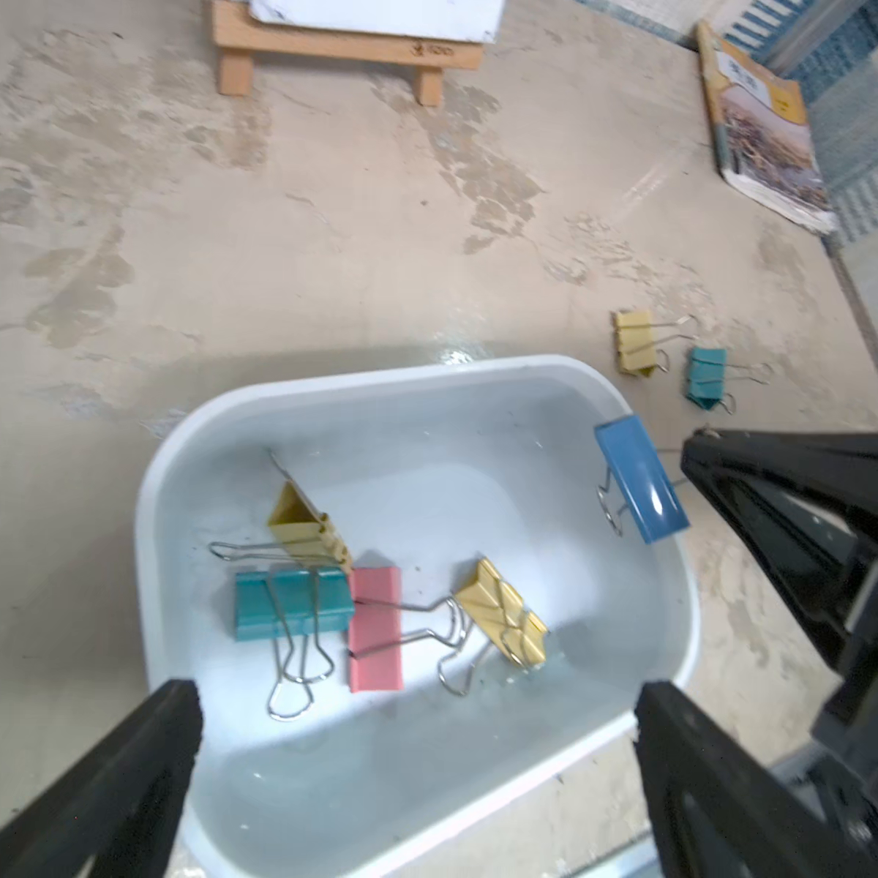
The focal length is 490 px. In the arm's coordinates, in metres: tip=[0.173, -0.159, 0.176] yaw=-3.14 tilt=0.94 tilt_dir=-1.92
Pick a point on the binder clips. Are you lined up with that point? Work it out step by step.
Binder clips: pixel (374, 627)
Going straight down, the gripper lands at: (282, 669)
Error right in the image ≈ 0.038 m
Error up in the image ≈ 0.017 m
Image right, in the arm's axes = (cos(yaw), sin(yaw)) = (cos(-3.14), sin(-3.14)) = (-1.000, -0.002)
Image up, in the arm's axes = (-sin(yaw), cos(yaw)) = (0.002, -1.000)
Move = error right × image right + error up × image up = 0.038 × (-1.000, -0.002) + 0.017 × (0.002, -1.000) = (-0.038, -0.017) m
New position = tip + move = (0.173, -0.159) + (-0.038, -0.017) = (0.135, -0.176) m
Length of the move = √((-0.038)² + (-0.017)²) = 0.042 m
Lined up (within 0.02 m)? 0.042 ≥ 0.02, so no
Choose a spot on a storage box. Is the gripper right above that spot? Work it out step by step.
Storage box: pixel (397, 380)
Going straight down, the gripper lands at: (282, 669)
Error right in the image ≈ 0.025 m
Error up in the image ≈ 0.109 m
Image right, in the arm's axes = (cos(yaw), sin(yaw)) = (cos(-3.14), sin(-3.14)) = (-1.000, -0.002)
Image up, in the arm's axes = (-sin(yaw), cos(yaw)) = (0.002, -1.000)
Move = error right × image right + error up × image up = 0.025 × (-1.000, -0.002) + 0.109 × (0.002, -1.000) = (-0.025, -0.109) m
New position = tip + move = (0.173, -0.159) + (-0.025, -0.109) = (0.148, -0.268) m
Length of the move = √((-0.025)² + (-0.109)²) = 0.112 m
Lined up (within 0.02 m)? 0.112 ≥ 0.02, so no
